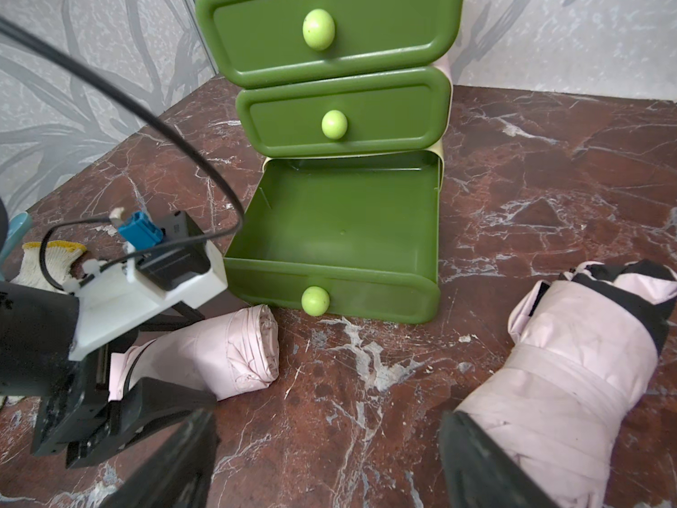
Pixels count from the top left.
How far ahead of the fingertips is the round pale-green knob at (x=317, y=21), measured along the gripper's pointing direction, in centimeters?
20.0 cm

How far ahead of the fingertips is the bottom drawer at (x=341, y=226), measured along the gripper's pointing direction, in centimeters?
25.6 cm

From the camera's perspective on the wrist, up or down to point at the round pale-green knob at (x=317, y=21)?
up

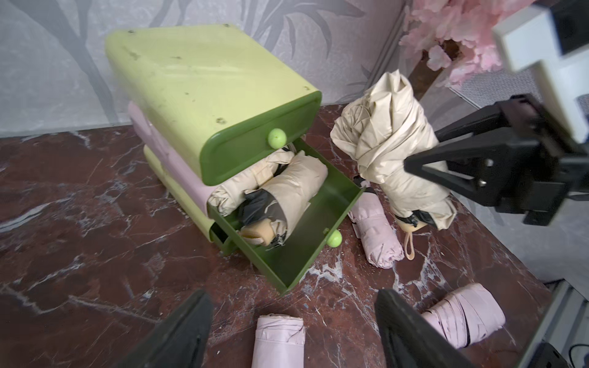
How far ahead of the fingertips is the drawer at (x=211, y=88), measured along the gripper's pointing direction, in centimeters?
18.0 cm

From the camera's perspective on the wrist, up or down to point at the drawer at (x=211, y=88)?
up

